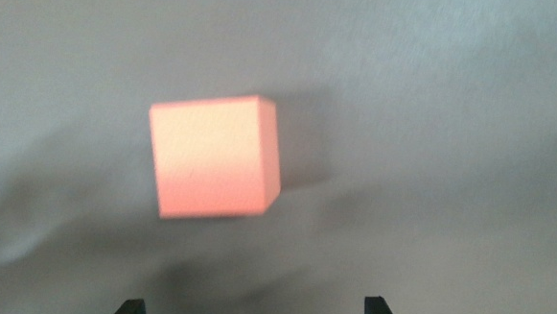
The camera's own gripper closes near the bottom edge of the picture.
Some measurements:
Taken left-right from the claw, the orange block at pixel (216, 156) is located 2.3 centimeters left.
Measured along the approach axis, the fingertips are short of the orange block at pixel (216, 156) by 3.6 centimeters.
